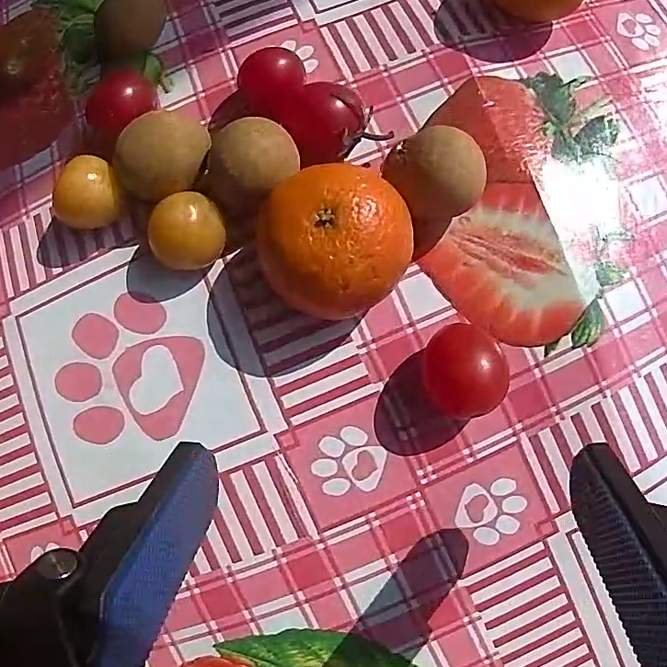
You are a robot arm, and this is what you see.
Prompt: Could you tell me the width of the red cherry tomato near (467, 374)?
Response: 2.1 centimeters

